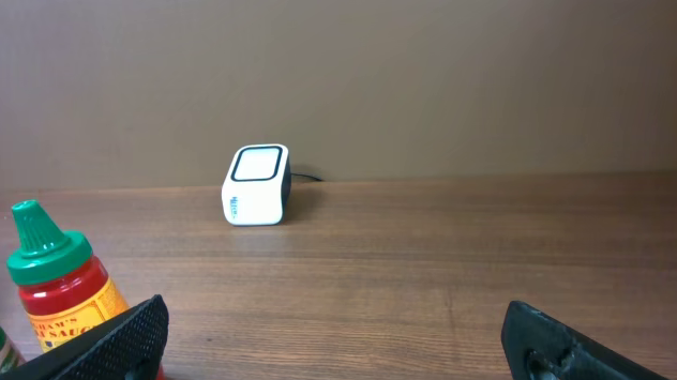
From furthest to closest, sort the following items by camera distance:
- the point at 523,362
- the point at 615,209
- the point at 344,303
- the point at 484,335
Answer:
1. the point at 615,209
2. the point at 344,303
3. the point at 484,335
4. the point at 523,362

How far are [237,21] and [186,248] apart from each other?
352mm

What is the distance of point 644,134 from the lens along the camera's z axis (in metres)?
0.551

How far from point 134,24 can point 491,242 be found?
629 mm

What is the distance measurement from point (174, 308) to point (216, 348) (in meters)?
0.084

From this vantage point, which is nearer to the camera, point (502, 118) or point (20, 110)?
point (502, 118)

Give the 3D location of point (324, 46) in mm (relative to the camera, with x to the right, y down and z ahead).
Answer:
(-23, -224, 540)

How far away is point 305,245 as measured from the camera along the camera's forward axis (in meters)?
0.457

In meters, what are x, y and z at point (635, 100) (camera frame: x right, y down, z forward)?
(0.454, -0.138, 0.530)

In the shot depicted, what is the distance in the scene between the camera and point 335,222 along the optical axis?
506mm

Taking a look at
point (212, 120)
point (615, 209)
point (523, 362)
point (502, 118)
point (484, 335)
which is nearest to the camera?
point (523, 362)

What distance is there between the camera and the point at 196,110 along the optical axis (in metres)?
0.607

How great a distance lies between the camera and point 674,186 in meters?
0.523

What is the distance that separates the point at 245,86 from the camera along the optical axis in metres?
0.580

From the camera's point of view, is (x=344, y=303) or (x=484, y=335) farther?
(x=344, y=303)

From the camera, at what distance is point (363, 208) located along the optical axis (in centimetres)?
53.7

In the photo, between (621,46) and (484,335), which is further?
(621,46)

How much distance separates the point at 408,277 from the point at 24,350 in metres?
0.391

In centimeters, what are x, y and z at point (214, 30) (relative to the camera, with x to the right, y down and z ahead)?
(-19.6, -25.3, 54.5)

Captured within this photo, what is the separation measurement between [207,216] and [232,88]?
21.9cm

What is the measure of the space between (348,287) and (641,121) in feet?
1.754

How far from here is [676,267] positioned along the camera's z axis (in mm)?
369

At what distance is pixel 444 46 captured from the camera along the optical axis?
52.4 cm
